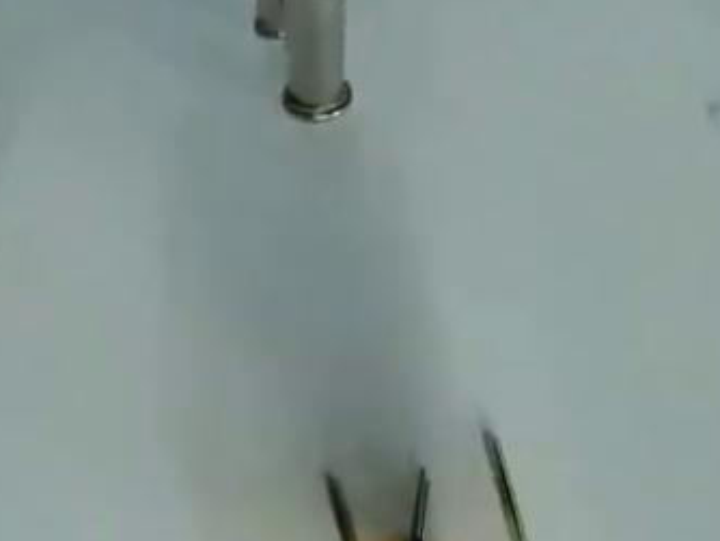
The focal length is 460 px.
* **the spot at pixel <464, 361> depth value (cm):** 13.4
* **depth order the spot at pixel <121, 195> vs the spot at pixel <255, 464> - farther:** spot at pixel <121, 195>
* **closer to viewer the spot at pixel <626, 216> vs the spot at pixel <277, 468>:** spot at pixel <277, 468>
* **measured depth of the spot at pixel <18, 470> (cm):** 11.5
* **the spot at pixel <149, 391> depth from viewpoint (cm):** 12.8
